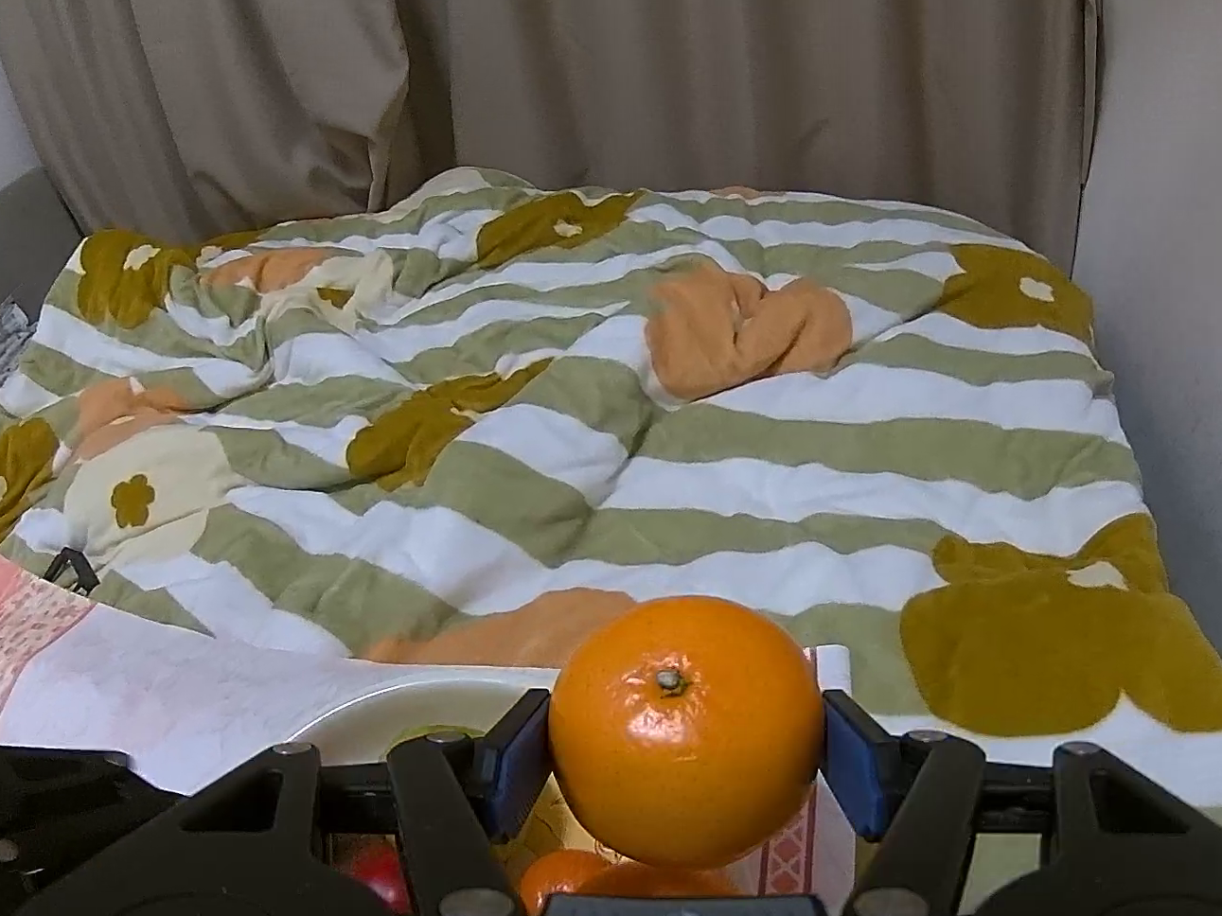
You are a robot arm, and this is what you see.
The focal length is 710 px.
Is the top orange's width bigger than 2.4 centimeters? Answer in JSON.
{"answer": true}
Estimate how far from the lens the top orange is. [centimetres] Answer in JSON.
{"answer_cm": 11.5}
